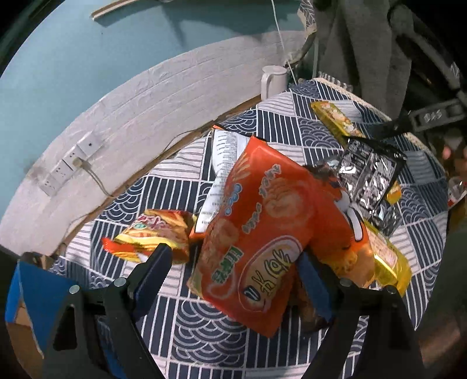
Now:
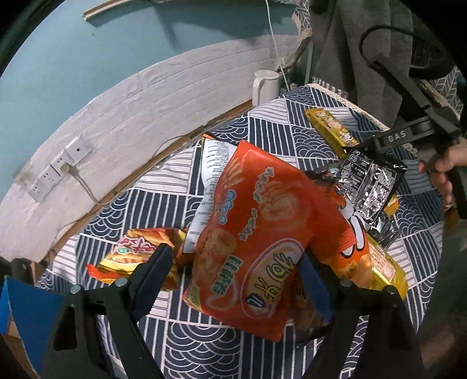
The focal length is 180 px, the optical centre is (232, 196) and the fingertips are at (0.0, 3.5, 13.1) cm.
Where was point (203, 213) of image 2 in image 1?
[215, 194]
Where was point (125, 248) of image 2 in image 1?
[141, 224]
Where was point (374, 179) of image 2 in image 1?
[374, 169]
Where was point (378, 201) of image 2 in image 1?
[378, 189]
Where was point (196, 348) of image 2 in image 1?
[204, 326]
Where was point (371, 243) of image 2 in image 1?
[372, 231]
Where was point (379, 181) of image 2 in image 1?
[378, 171]
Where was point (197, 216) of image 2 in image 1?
[209, 197]
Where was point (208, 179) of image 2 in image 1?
[219, 164]
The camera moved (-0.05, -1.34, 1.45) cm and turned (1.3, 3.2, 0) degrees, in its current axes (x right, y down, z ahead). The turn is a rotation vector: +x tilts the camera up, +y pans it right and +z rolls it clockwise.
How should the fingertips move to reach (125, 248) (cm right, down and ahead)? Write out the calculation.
In image 1: (141, 224)
Lens distortion: too large to triangulate
Estimated depth ≈ 12.2 cm
Right of the camera ≈ -8.7 cm
Down from the camera ≈ 4.2 cm
From the fingertips = (right, down, depth) - fingertips = (-8.7, 4.2, 12.2) - (0.0, 3.5, 13.1) = (-8.7, 0.7, -0.9) cm
Would the fingertips close on that exact spot? no
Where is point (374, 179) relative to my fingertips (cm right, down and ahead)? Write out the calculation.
In image 1: (374, 169)
Lens distortion: too large to triangulate
Estimated depth ≈ 14.5 cm
Right of the camera ≈ 15.0 cm
Down from the camera ≈ -1.8 cm
From the fingertips = (right, down, depth) - fingertips = (15.0, -1.8, 14.5) - (0.0, 3.5, 13.1) = (15.0, -5.3, 1.4) cm
Would the fingertips close on that exact spot? no
